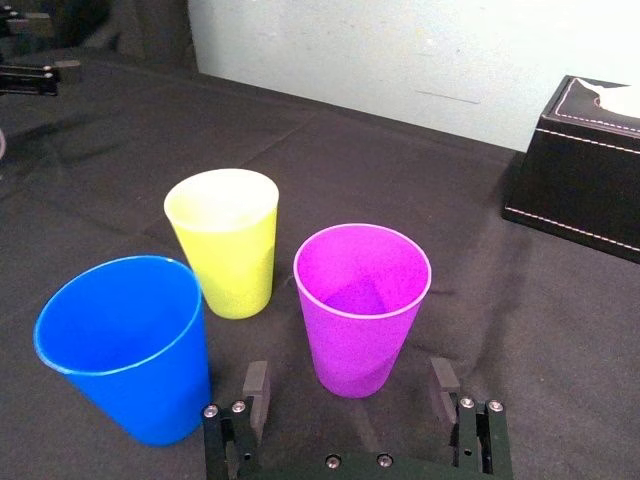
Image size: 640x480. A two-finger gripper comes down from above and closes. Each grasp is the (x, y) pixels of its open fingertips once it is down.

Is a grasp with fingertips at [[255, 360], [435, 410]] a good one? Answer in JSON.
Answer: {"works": false, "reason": "slips"}

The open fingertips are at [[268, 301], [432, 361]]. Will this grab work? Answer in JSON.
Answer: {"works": true}

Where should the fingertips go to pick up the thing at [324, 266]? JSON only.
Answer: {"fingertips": [[276, 295], [441, 316]]}

